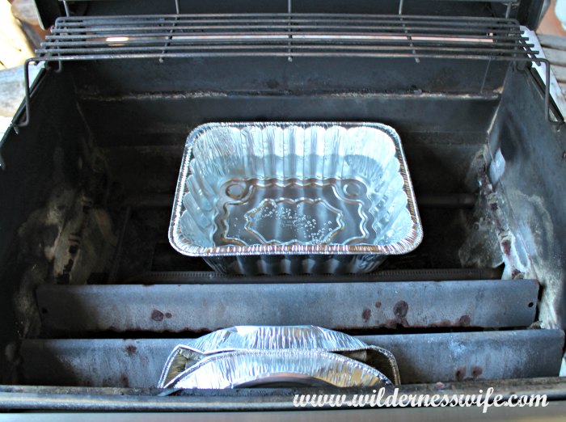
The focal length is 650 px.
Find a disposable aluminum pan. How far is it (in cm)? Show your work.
Location: (295, 197)
Opposite edges: (176, 197), (414, 197)
Size in pixels = 414 − 176 = 238 px
Actual size ≈ 30.5 cm
Depth = focal length × actual size ÷ size in pixels = 650 × 30.5 ÷ 238 = 83.3 cm
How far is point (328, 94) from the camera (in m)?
0.836
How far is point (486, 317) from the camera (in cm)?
71.6
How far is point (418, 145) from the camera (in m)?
0.879
